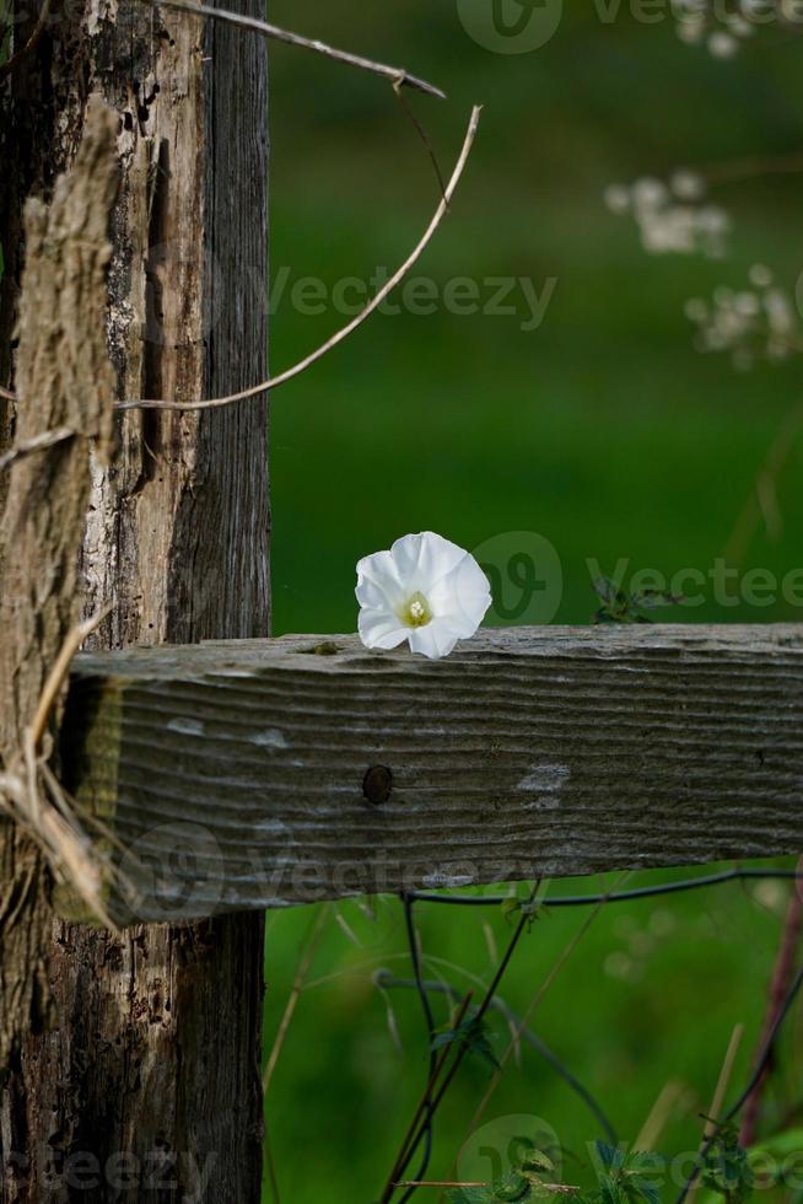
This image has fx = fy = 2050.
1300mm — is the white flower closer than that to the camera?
yep

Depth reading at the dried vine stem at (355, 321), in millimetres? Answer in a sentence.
The camera is separated from the dried vine stem at (355, 321) by 754mm.

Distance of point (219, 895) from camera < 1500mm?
yep

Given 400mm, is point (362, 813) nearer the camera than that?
nope

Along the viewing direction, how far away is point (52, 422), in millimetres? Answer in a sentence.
The range from the camera to point (52, 422) is 660mm.

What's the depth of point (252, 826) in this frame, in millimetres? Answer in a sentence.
Along the camera's viewing axis, point (252, 826) is 705mm out.

